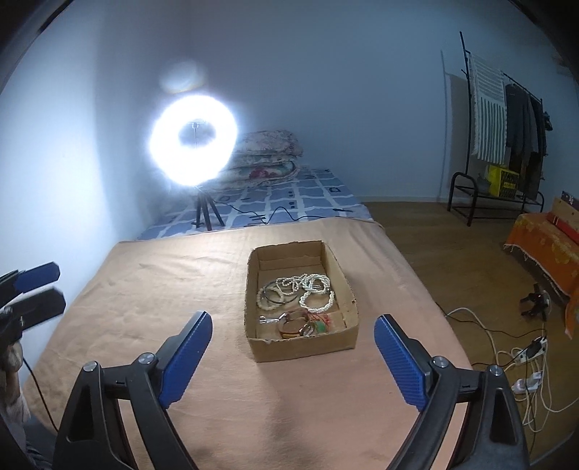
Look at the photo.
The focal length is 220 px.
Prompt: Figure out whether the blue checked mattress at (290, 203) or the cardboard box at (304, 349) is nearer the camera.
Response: cardboard box

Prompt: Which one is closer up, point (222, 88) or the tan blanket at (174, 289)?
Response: tan blanket at (174, 289)

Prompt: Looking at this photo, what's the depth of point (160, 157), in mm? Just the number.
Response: 619

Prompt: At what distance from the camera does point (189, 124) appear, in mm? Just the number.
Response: 609

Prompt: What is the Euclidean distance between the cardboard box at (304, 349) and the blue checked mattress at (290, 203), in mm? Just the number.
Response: 780

